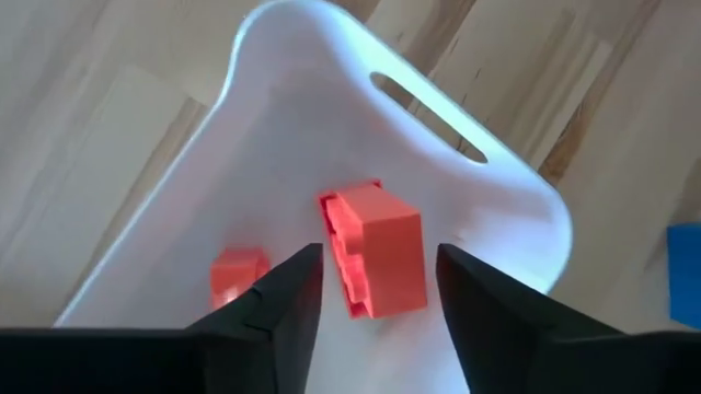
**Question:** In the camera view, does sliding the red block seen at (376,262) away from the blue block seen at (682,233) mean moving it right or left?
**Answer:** left

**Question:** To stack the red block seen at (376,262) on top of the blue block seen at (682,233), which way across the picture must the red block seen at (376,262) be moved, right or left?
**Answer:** right

